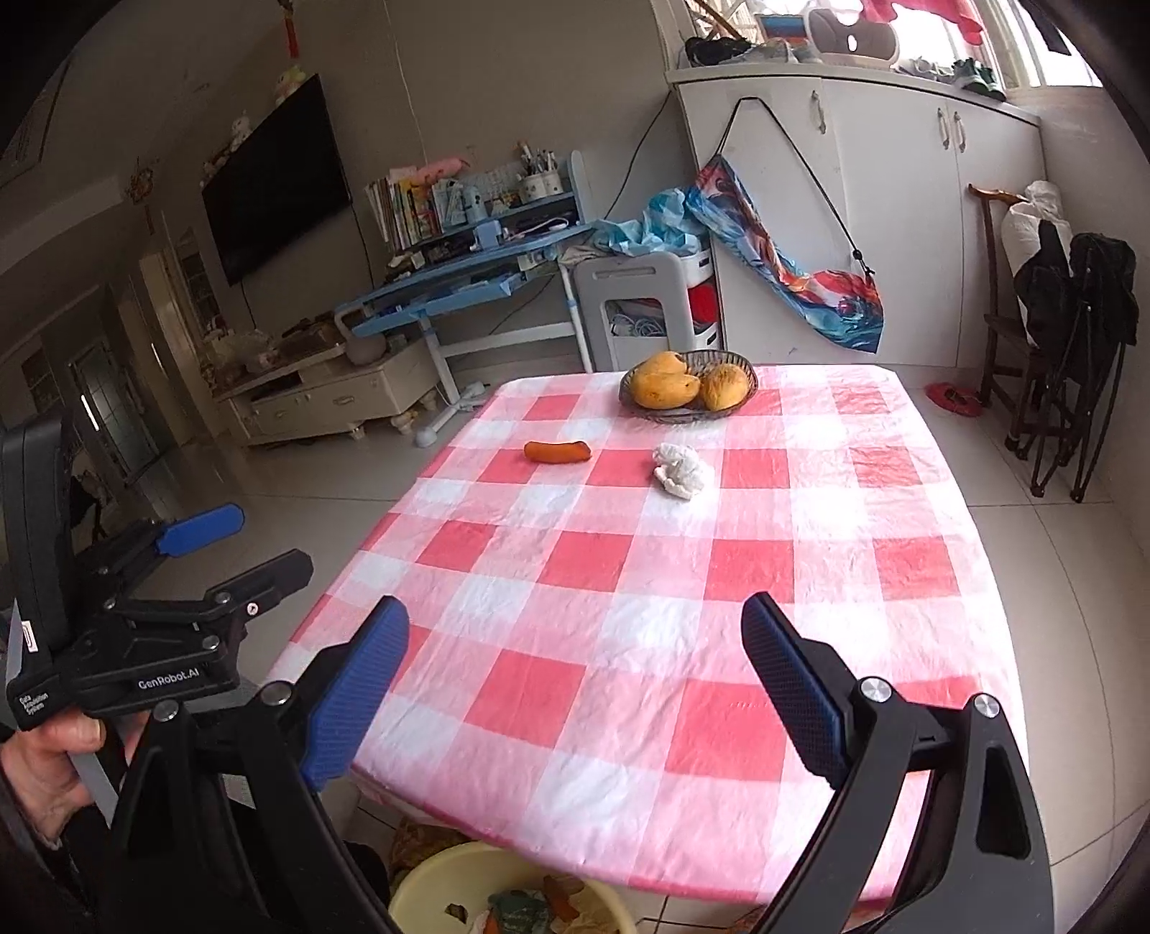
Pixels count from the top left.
- width (the white tissue at (684,475)): 0.037 metres.
